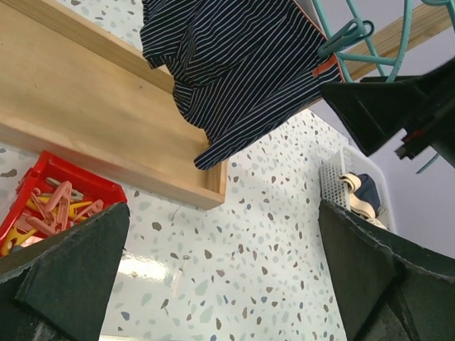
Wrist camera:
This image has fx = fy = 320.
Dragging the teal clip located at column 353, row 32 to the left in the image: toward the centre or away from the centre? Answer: toward the centre
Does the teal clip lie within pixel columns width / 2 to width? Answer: yes
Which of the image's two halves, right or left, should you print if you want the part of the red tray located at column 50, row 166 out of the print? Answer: right
